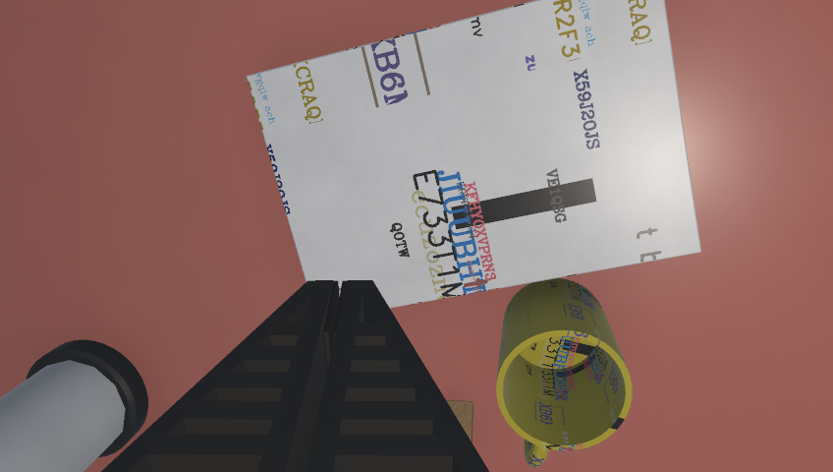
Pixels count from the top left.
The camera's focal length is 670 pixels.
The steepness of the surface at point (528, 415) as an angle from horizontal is 89 deg.
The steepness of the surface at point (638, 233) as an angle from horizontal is 0 deg.
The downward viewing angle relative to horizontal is 73 deg.
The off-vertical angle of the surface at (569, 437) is 1 deg.
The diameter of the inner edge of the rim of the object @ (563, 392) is 6.5 cm.
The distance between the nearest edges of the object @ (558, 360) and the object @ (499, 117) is 1.2 cm.
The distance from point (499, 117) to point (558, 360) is 17.5 cm.
